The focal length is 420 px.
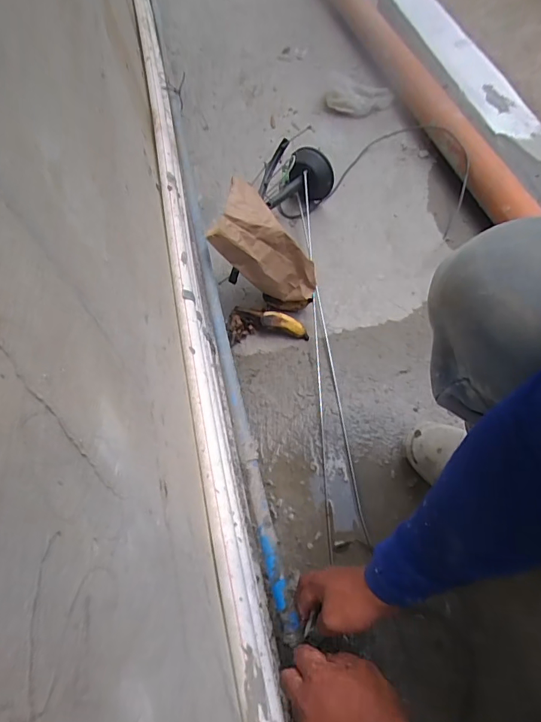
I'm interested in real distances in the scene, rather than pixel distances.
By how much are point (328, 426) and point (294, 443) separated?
68 millimetres

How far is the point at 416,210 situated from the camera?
3.277 ft

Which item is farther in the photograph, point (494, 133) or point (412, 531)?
point (494, 133)

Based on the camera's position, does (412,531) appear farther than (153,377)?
Yes

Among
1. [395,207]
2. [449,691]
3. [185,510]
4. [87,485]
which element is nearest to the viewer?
[87,485]

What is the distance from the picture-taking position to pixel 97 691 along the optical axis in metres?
0.133

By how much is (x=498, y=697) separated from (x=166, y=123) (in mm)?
1040

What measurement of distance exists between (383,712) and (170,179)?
724 mm

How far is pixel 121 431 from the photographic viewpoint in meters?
0.221

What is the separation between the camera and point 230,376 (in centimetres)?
64.3

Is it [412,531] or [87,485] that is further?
[412,531]

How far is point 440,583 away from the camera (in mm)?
417

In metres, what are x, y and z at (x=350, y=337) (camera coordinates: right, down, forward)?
(0.159, -0.046, 0.831)

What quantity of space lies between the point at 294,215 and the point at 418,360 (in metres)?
0.421

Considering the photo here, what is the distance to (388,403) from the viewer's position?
0.767 meters

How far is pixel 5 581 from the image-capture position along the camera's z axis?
0.321ft

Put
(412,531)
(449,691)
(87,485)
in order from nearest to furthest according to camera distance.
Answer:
1. (87,485)
2. (412,531)
3. (449,691)

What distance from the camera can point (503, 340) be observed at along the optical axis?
36.9 centimetres

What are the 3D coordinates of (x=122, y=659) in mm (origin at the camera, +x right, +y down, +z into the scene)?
(-56, 113, 159)

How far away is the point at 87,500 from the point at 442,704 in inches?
25.87

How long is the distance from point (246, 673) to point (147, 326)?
32.4cm

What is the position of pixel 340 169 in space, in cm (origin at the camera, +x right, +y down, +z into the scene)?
(18.8, -51.0, 112.0)

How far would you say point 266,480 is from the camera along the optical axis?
71.6cm
